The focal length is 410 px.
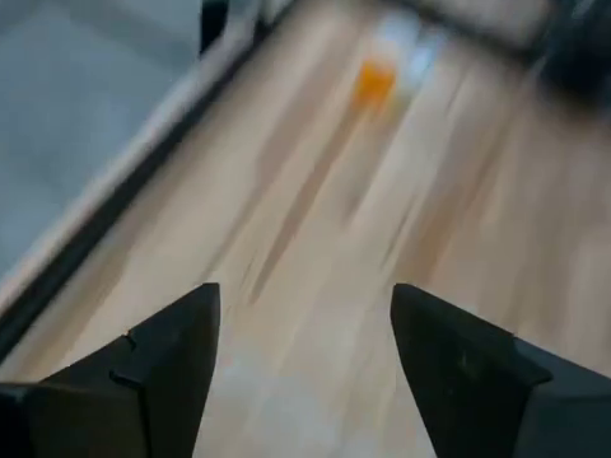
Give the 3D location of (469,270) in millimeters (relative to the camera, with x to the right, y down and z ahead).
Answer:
(164, 42, 425)

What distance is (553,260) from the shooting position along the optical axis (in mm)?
455

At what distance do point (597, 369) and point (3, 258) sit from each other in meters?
1.337

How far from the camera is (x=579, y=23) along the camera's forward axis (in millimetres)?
523

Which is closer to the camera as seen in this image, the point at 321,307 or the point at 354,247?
the point at 321,307

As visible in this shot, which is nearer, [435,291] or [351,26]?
[435,291]

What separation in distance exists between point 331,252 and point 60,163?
1.236m

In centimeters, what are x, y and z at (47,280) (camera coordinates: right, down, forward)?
(-21.2, 4.2, 32.3)

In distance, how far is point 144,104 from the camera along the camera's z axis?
4.856ft

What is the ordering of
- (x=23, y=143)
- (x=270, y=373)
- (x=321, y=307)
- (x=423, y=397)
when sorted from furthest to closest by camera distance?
(x=23, y=143) > (x=321, y=307) > (x=270, y=373) > (x=423, y=397)

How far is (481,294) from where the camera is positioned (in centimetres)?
41.4

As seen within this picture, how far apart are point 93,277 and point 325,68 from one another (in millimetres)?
372

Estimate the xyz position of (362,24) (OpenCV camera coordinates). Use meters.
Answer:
(0.079, -0.288, 0.586)

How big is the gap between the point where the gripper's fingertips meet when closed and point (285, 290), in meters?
0.264

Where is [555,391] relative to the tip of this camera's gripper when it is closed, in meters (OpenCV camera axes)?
(0.033, 0.003, -0.050)

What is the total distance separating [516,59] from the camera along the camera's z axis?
598mm

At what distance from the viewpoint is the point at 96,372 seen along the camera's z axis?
59 mm

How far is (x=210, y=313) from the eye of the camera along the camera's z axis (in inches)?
3.48

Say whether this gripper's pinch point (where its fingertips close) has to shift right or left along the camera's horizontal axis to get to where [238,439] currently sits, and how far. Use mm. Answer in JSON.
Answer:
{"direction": "left", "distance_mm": 53}

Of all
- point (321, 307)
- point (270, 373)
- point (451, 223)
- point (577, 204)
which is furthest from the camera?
point (577, 204)

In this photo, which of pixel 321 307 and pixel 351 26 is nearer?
pixel 321 307

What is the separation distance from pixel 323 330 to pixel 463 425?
29.0 cm

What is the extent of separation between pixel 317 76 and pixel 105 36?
4.854 ft

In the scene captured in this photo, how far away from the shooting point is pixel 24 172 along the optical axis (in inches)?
49.04

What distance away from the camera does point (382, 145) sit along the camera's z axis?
482 millimetres

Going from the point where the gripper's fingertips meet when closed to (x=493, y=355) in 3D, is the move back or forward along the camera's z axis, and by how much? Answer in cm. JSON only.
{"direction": "back", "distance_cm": 4.0}

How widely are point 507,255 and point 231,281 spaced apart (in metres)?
0.290
